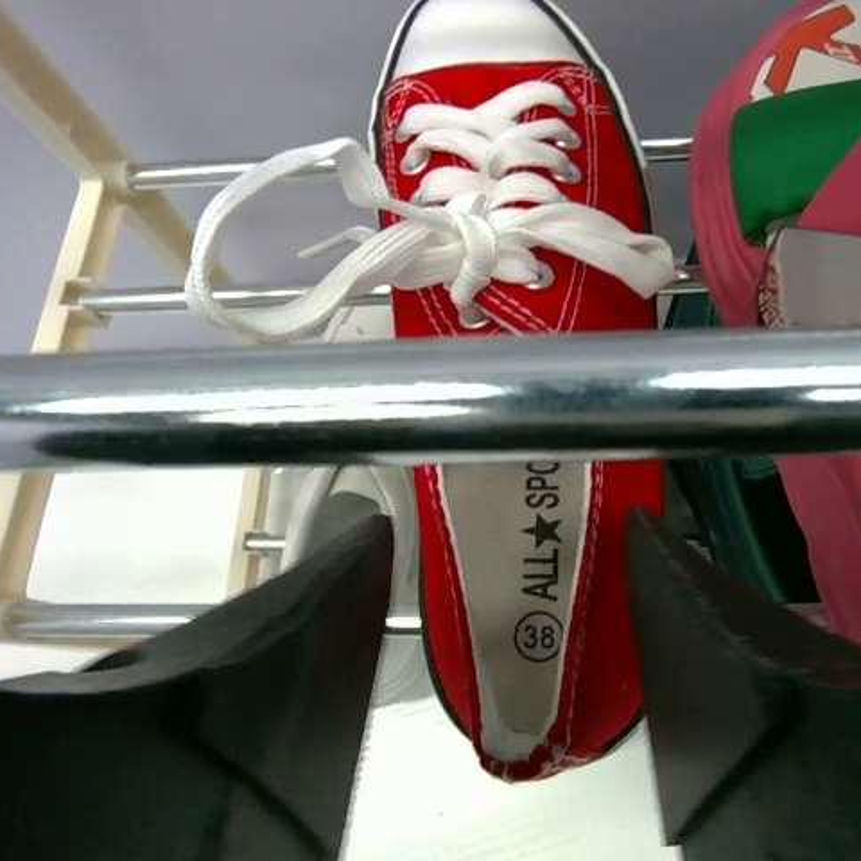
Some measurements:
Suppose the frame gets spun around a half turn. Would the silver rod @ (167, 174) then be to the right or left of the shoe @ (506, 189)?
Right.

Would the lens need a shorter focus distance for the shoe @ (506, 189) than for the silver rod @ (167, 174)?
Yes.

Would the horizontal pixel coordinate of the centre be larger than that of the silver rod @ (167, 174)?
Yes.

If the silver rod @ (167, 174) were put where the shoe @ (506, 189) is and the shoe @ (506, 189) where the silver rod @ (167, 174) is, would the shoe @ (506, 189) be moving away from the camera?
Yes.

